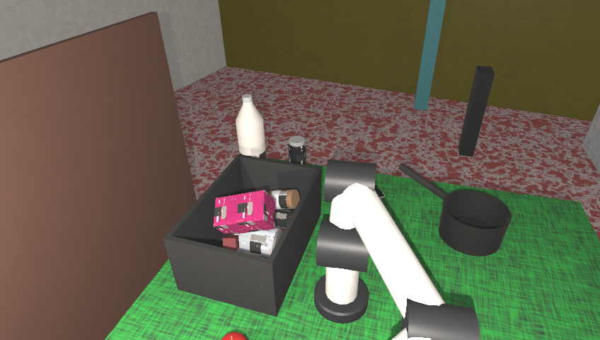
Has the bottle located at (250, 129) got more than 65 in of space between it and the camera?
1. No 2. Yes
1. No

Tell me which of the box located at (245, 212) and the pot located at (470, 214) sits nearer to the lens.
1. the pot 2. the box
2. the box

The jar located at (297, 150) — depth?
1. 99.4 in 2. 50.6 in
2. 50.6 in

